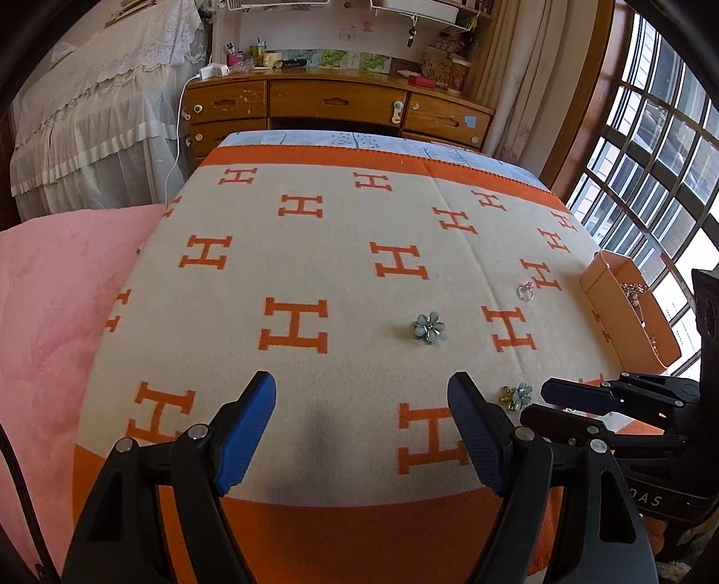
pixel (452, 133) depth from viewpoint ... 0.91 metres
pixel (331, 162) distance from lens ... 0.37 metres
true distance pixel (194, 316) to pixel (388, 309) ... 0.15 metres
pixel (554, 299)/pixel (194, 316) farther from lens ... pixel (554, 299)
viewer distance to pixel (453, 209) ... 0.32 metres
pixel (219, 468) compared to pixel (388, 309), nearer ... pixel (219, 468)
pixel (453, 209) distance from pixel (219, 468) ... 0.34 metres
